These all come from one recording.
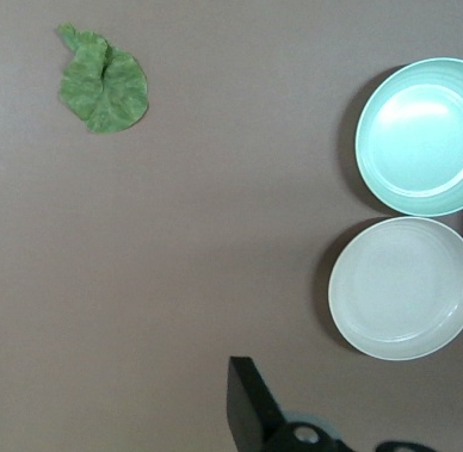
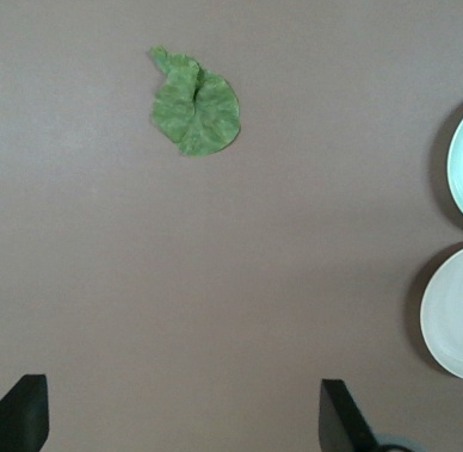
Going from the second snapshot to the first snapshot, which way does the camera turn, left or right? Right.
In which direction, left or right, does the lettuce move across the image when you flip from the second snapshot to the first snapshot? Left.
